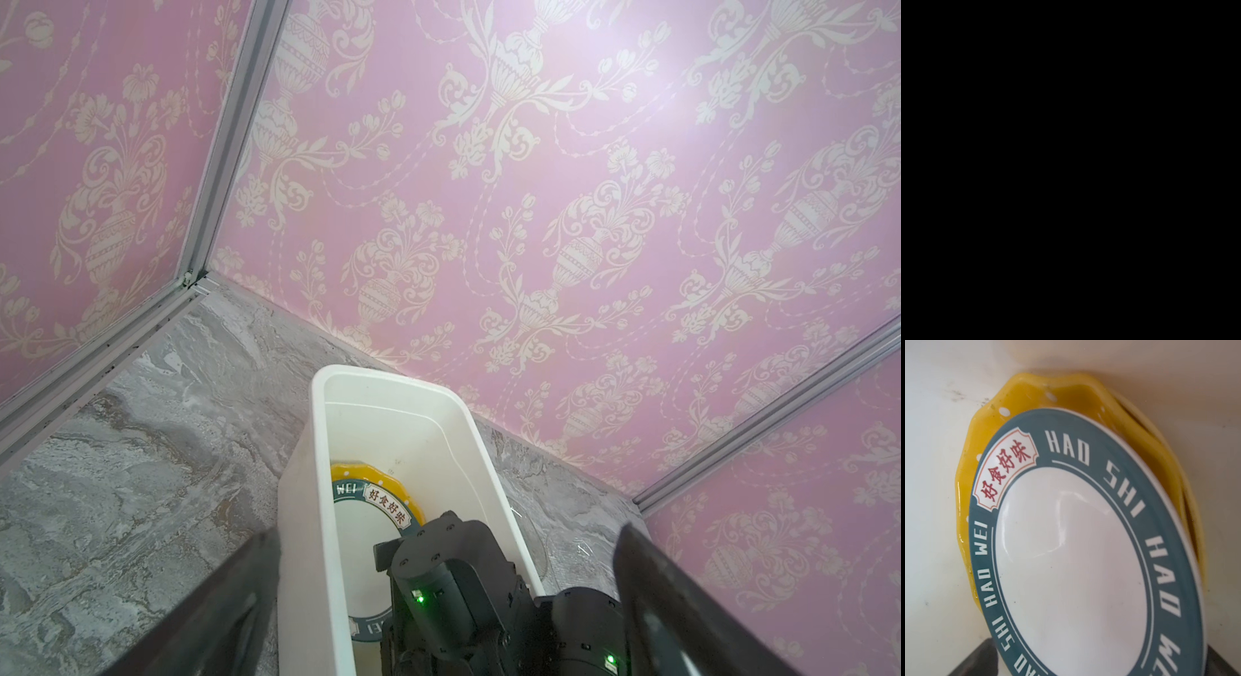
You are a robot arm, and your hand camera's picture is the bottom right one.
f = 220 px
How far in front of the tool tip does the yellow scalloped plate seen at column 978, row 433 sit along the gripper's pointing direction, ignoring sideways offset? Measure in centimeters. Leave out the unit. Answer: 10.5
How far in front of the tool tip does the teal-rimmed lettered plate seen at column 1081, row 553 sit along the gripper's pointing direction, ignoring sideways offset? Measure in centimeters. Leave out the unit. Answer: 3.8
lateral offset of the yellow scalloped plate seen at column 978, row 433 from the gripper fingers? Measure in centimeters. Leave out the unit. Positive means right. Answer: -7.7
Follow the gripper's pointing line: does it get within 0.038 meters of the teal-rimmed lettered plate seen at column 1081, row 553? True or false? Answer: True
